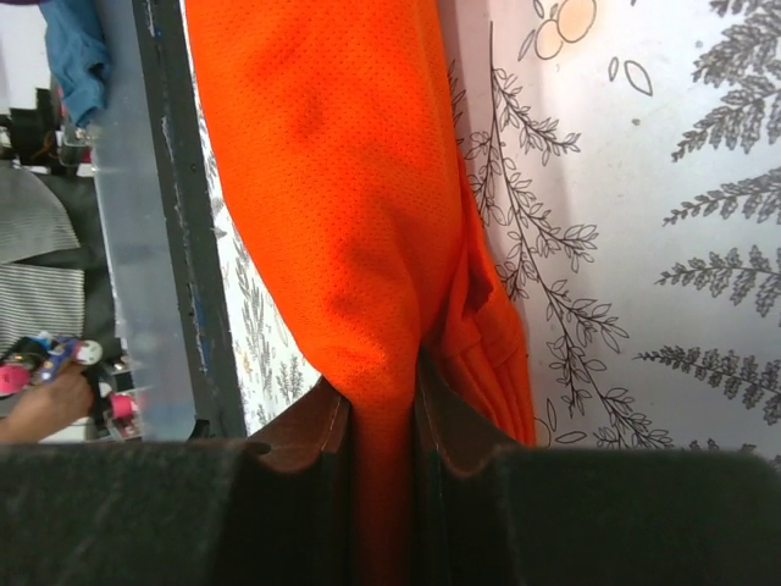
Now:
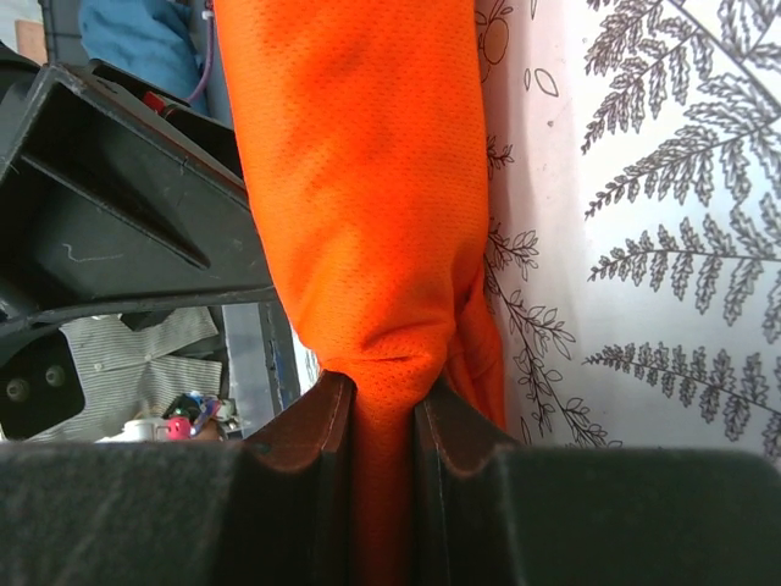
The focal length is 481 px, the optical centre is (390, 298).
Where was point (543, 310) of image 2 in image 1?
[593, 303]
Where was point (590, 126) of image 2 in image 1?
[687, 134]
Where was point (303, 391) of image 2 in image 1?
[238, 347]
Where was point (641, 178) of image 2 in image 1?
[741, 198]
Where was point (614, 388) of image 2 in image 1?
[667, 384]
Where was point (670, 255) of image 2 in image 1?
[760, 275]
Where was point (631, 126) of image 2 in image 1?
[740, 145]
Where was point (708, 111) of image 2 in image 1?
out of view
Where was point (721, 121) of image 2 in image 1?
out of view
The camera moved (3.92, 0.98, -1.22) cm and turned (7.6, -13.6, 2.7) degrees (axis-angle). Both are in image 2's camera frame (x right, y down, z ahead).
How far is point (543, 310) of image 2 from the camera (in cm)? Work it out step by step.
Same point in image 1: (593, 303)
Lens distortion: small
With the camera's turn undone = (593, 303) rotated by (-7.6, 13.6, -2.7) degrees = (750, 359)
Shift in x = 750 - 543 = 207 px
Pixels from centre = 750 - 390 = 360 px
Depth = (focal length * move right - pixels from centre * move ahead) / shift = (481 * 3.92 - 360 * (-1.22)) / 207 = (1885.52 - (-439.2)) / 207 = 2324.72 / 207 = 11.2 cm
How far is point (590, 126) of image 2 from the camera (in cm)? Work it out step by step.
Same point in image 1: (687, 134)
Lens distortion: small
With the camera's turn undone = (687, 134) rotated by (-7.6, 13.6, -2.7) degrees = (848, 159)
Shift in x = 848 - 590 = 258 px
Pixels from centre = 848 - 390 = 458 px
Depth = (focal length * move right - pixels from centre * move ahead) / shift = (481 * 3.92 - 458 * (-1.22)) / 258 = (1885.52 - (-558.76)) / 258 = 2444.28 / 258 = 9.5 cm
